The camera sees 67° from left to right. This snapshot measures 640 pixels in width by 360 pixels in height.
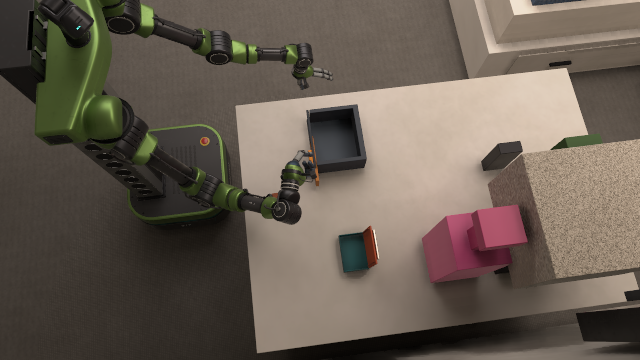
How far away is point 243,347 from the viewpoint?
2.378 meters

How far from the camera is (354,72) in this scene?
2855 millimetres

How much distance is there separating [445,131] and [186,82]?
162.2 cm

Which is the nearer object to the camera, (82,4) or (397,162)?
(82,4)

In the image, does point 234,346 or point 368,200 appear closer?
point 368,200

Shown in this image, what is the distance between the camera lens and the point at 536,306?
1674 millimetres

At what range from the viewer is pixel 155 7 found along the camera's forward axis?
298.0 cm

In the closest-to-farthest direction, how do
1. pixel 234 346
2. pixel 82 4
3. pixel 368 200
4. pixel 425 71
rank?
pixel 82 4 → pixel 368 200 → pixel 234 346 → pixel 425 71

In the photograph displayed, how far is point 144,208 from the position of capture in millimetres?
2324

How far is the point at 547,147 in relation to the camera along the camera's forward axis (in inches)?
73.10

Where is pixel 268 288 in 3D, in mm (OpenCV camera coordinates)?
(-178, 376, 1683)

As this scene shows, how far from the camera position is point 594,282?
170.1 centimetres

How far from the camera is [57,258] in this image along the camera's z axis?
2.502 m

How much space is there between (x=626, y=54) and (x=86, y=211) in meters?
3.063

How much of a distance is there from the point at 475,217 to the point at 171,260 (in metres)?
1.734

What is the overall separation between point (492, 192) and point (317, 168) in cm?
59.9

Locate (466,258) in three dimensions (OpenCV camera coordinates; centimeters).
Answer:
(41.6, 22.3, 138.2)

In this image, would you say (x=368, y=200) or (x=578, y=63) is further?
(x=578, y=63)

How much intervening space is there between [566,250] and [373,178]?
773mm

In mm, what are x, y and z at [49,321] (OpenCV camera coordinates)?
(-1339, 700, 2406)

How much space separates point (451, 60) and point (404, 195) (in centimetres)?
141.7

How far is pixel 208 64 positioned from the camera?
286.2 centimetres

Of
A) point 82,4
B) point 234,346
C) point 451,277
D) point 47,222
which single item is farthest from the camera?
point 47,222
